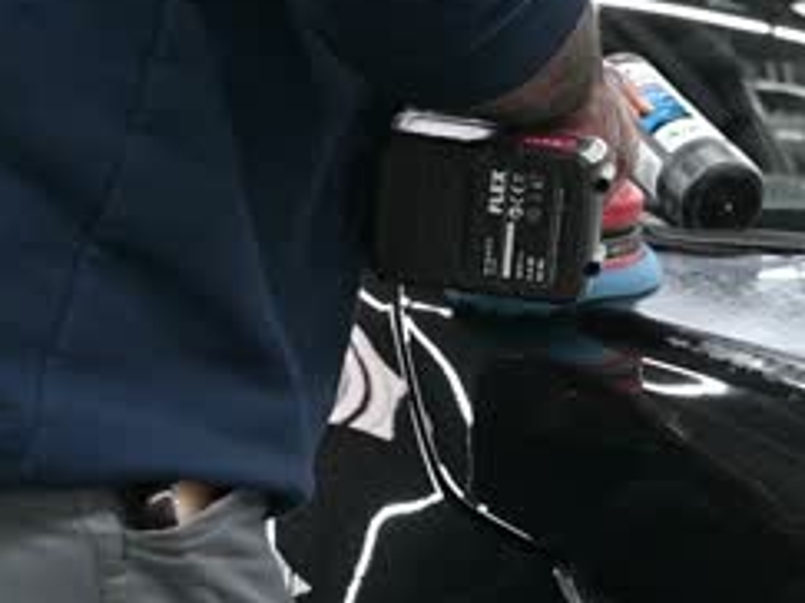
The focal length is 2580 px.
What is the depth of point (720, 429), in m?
1.66
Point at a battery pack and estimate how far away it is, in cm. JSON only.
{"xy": [488, 210], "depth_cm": 141.0}
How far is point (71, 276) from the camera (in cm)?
122.9
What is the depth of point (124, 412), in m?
1.23
